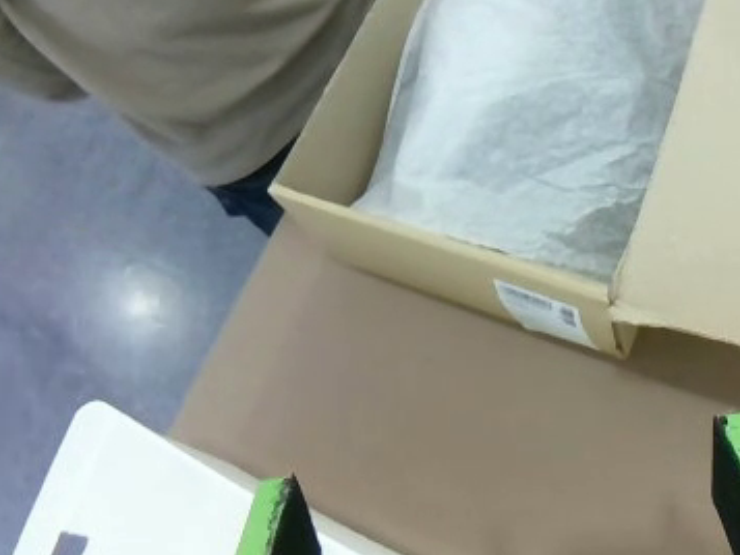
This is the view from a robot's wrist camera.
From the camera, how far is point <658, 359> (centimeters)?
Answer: 43.9 cm
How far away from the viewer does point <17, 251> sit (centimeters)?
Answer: 207.0 cm
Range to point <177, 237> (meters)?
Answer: 1.850 m
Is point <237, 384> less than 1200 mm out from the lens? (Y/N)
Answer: Y
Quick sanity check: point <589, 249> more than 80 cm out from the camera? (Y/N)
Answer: N
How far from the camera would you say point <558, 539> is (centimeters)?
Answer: 42.5 cm
